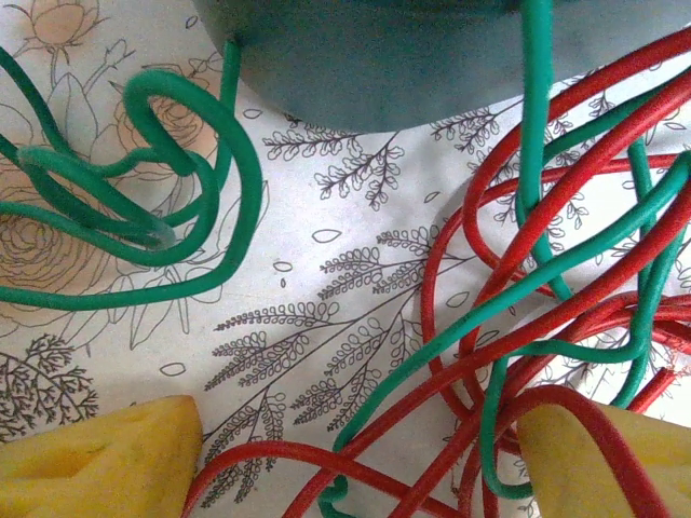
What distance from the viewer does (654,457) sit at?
0.224 ft

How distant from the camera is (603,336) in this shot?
109 millimetres

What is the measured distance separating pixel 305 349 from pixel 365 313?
17 mm

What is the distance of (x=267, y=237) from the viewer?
103 millimetres

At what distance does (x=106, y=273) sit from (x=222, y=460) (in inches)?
1.99

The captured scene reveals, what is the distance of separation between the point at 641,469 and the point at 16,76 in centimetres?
14.8

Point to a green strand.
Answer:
(534, 119)

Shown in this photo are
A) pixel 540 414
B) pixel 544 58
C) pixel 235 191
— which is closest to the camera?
pixel 544 58

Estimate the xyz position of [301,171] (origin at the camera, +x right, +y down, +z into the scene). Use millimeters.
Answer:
(-12, -22, 106)

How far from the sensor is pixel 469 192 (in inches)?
3.77

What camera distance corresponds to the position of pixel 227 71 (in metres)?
0.077

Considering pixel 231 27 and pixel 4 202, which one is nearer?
pixel 231 27

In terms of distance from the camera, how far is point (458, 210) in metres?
0.107

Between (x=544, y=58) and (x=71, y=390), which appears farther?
(x=71, y=390)

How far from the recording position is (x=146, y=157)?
0.096 meters

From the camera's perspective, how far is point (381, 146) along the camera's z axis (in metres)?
0.110

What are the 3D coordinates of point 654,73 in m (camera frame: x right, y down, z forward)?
(0.090, -0.055, 0.122)

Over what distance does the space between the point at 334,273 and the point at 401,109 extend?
1.61 inches
